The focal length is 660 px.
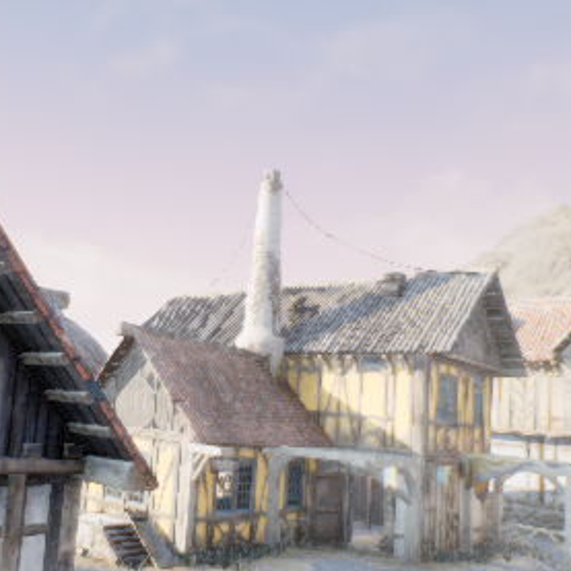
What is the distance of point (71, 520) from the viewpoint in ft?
20.1

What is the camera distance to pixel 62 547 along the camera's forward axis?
6031 millimetres

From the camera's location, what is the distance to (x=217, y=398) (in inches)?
715

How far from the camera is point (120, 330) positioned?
55.8ft

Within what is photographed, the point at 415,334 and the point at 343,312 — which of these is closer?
the point at 415,334

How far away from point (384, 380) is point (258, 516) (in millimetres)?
5613

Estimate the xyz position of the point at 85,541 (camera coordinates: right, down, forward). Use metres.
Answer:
(-4.89, 6.29, 15.13)

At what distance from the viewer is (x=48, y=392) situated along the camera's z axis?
5.60 meters

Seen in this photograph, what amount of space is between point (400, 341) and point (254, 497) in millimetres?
6316

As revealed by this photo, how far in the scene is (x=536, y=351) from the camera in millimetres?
30460

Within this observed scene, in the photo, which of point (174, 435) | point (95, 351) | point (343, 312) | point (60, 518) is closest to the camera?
point (60, 518)

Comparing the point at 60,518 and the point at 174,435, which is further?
the point at 174,435

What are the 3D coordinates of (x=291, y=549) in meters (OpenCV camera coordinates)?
(0.06, 7.63, 18.99)

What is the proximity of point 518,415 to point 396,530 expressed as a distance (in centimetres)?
1266

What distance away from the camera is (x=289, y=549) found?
18957 millimetres

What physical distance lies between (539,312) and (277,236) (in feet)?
49.0

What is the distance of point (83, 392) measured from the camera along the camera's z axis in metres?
5.38

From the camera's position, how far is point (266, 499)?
18.5 meters

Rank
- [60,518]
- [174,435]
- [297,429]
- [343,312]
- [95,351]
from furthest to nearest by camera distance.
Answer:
[95,351] → [343,312] → [297,429] → [174,435] → [60,518]

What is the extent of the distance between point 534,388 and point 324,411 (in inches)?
490

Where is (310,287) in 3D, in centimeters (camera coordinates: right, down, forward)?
(69, 17, 2611)

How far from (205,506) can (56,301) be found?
6472mm

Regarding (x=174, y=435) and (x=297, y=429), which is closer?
(x=174, y=435)
